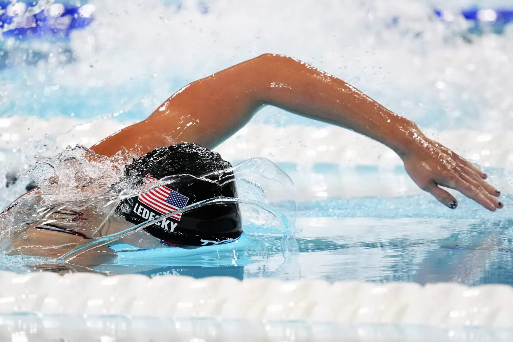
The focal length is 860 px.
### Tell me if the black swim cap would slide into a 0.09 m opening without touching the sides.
no

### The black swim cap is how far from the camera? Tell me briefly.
1.36 m or so.

